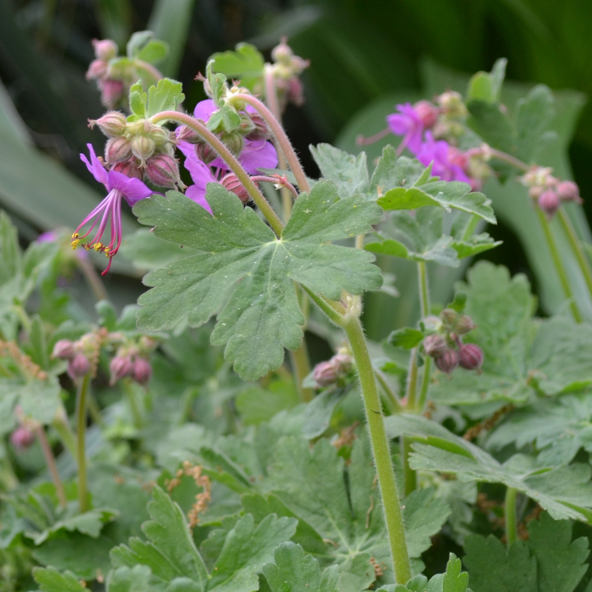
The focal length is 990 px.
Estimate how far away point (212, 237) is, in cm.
25.4
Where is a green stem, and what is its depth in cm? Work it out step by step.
Pixel: (380, 449)
Edge pixels: (352, 314), (404, 582)
Apparent span = √((404 − 352)² + (582 − 314)²) = 273 px
Physical span ≈ 7.1 cm
Depth = focal length × physical span / apparent span = 990 × 7.1 / 273 = 25.7 cm
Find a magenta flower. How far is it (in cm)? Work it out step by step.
Pixel: (108, 206)
Edge pixels: (102, 274), (115, 171)
Apparent span = √((115 − 102)² + (274 − 171)²) = 104 px
Physical span ≈ 2.8 cm
Depth = focal length × physical span / apparent span = 990 × 2.8 / 104 = 26.7 cm
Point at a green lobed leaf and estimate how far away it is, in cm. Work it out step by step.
Pixel: (255, 268)
Edge pixels: (140, 296), (369, 254)
Apparent span = √((369 − 140)² + (296 − 254)²) = 233 px
Physical span ≈ 5.9 cm
Depth = focal length × physical span / apparent span = 990 × 5.9 / 233 = 25.1 cm
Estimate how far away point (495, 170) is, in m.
0.40
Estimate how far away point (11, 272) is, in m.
0.39
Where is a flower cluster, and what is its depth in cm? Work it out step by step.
Pixel: (452, 342)
Edge pixels: (437, 317), (467, 369)
Apparent span = √((467 − 437)² + (369 − 317)²) = 60 px
Physical span ≈ 1.9 cm
Depth = focal length × physical span / apparent span = 990 × 1.9 / 60 = 31.4 cm
